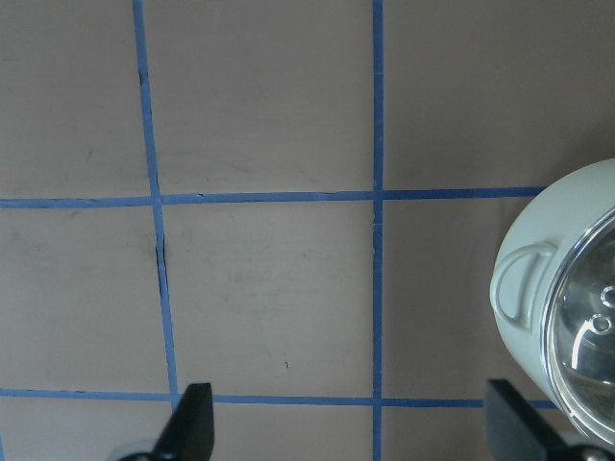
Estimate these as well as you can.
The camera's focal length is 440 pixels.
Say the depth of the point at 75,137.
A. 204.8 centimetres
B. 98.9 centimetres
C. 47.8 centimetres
C. 47.8 centimetres
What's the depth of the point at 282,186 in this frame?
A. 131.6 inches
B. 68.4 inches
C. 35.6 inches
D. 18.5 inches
D. 18.5 inches
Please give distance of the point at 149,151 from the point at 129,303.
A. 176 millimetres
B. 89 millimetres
A. 176 millimetres
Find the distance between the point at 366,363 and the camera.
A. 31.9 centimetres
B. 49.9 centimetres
B. 49.9 centimetres
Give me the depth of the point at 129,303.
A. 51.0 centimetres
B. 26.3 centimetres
A. 51.0 centimetres
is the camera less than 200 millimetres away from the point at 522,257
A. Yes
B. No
B. No
